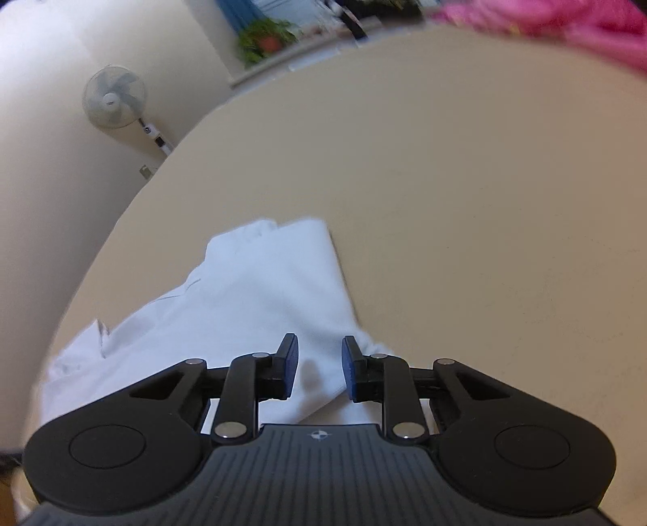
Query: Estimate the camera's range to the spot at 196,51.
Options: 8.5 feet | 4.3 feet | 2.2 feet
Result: 4.3 feet
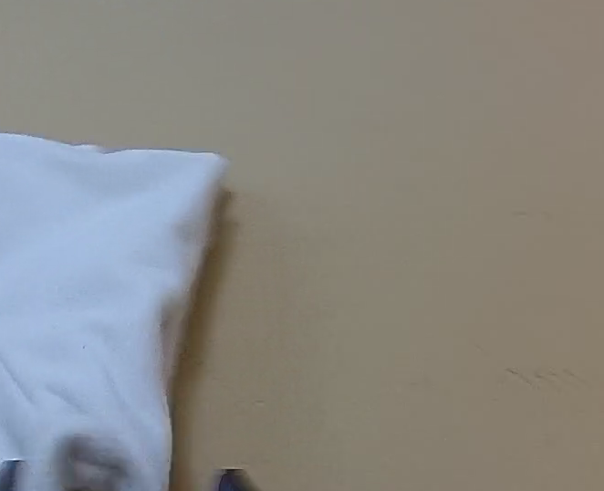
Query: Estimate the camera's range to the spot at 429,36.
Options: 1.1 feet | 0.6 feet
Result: 1.1 feet
